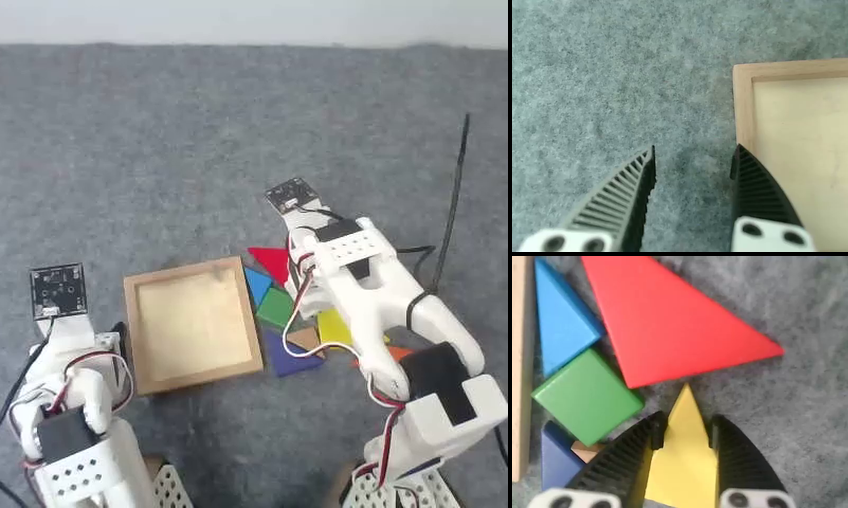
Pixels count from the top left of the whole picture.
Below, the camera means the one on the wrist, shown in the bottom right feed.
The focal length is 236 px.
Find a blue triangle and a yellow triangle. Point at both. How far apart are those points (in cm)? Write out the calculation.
Blue triangle: pixel (562, 318), depth ≈ 8.9 cm
Yellow triangle: pixel (682, 466), depth ≈ 12.3 cm
Gap across the image ≈ 8.1 cm
Depth gap = 12.3 - 8.9 = 3.4 cm
Distance = √(gap across the image² + depth gap²) = √(8.1² + 3.4²) = 8.8 cm
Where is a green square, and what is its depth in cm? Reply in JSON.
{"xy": [586, 395], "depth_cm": 10.2}
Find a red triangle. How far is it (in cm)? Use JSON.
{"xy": [669, 324], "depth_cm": 8.8}
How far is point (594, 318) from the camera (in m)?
0.094
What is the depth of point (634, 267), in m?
0.080
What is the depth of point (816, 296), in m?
0.092
